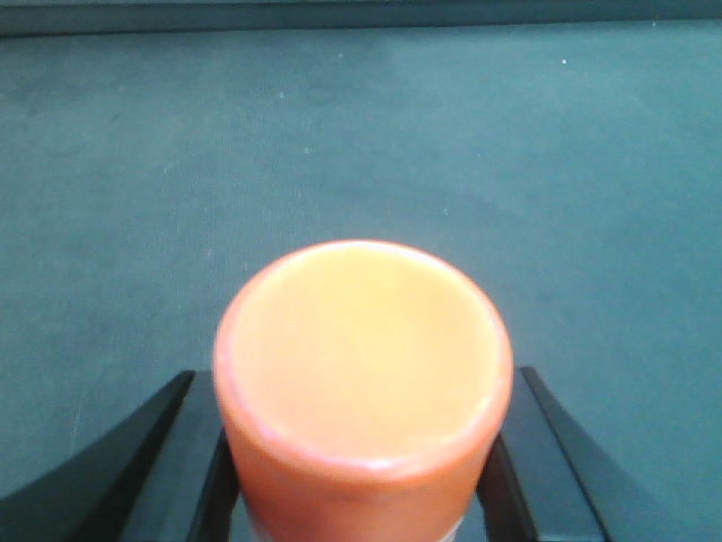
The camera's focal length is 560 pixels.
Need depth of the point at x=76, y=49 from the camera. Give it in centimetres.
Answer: 77.1 centimetres.
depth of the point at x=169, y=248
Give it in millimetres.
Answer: 523 millimetres.
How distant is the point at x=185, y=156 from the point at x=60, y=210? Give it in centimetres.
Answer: 13.7 centimetres.
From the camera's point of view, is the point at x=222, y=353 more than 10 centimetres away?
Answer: No.
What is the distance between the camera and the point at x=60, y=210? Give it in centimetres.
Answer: 55.7 centimetres.
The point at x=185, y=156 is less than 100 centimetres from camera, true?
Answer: Yes.
